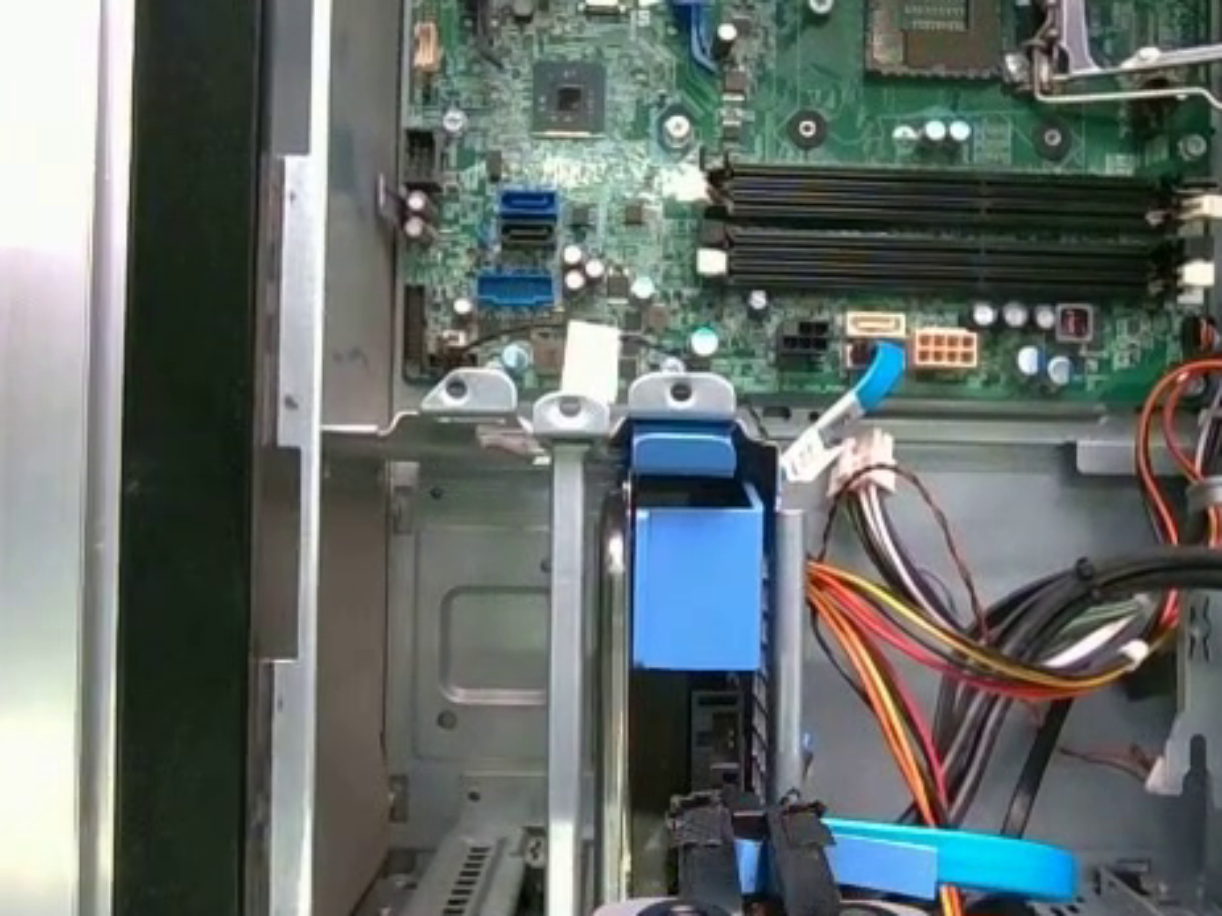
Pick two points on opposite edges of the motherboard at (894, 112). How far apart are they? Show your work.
Physical size ≈ 24.6 cm
Opposite edges: (409, 105), (1211, 117)
Apparent size = √((1211 - 409)² + (117 - 105)²) = 802 px
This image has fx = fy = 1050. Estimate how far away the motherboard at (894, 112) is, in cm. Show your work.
Distance from the camera = focal length × physical size / apparent size = 1050 × 24.6 / 802 = 32.2 cm
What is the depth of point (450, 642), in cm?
32.5
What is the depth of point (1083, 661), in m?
0.299
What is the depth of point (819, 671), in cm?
32.6
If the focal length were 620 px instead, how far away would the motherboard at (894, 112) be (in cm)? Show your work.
Distance from the camera = focal length × physical size / apparent size = 620 × 24.6 / 802 = 19.0 cm
